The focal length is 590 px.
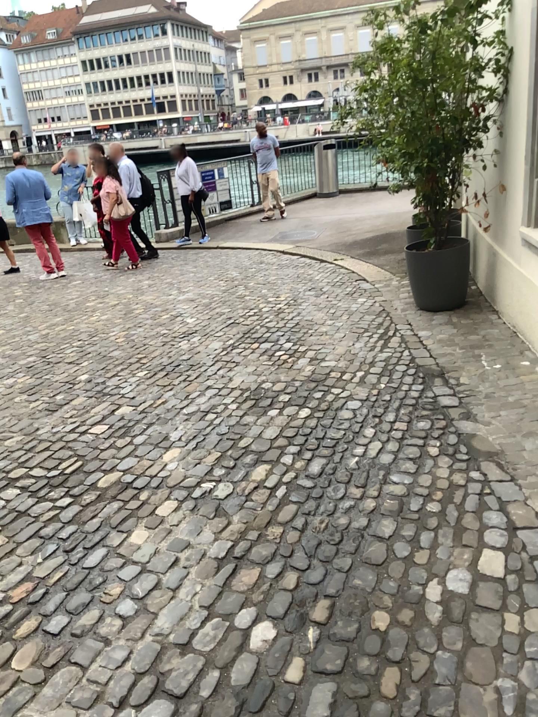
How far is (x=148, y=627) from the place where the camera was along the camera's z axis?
2006mm

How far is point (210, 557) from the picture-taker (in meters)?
2.32

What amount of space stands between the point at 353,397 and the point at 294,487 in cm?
102

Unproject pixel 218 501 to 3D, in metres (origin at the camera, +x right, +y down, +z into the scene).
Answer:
(-0.22, 0.68, 2.69)

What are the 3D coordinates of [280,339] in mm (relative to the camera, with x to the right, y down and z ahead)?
(99, -94, 4727)

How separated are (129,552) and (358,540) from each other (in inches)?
36.3

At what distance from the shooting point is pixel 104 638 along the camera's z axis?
198cm

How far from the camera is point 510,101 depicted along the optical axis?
4098 mm

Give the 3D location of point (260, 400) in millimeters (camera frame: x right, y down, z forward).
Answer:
(-45, 310, 3684)

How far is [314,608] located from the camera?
79.8 inches

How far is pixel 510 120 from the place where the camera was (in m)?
4.14

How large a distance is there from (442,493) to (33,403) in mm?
2715

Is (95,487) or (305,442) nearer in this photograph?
(95,487)

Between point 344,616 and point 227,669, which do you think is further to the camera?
point 344,616

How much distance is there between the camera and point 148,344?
4.93m

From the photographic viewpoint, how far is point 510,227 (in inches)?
170

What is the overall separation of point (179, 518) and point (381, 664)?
1.10 metres

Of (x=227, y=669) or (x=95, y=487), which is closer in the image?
(x=227, y=669)

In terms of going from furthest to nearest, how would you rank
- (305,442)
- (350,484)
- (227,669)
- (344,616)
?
(305,442) > (350,484) > (344,616) > (227,669)

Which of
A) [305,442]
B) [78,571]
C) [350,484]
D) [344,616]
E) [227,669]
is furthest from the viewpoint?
[305,442]

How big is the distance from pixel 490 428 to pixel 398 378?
0.84 meters

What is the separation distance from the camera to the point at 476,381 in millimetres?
3654

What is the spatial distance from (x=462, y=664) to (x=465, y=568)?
1.37 feet
